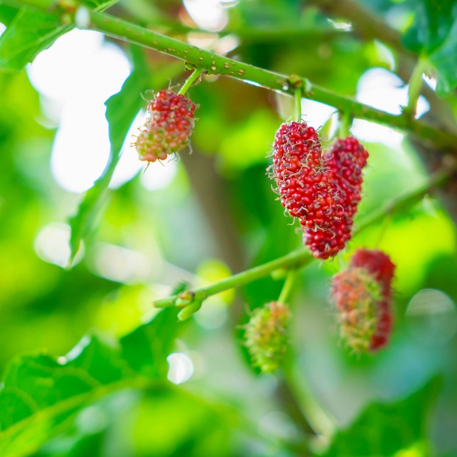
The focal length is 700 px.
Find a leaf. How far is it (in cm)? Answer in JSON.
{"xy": [116, 134], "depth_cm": 18.8}
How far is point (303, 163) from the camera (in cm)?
13.7
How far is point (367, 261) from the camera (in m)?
0.169
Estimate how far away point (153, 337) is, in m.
0.213
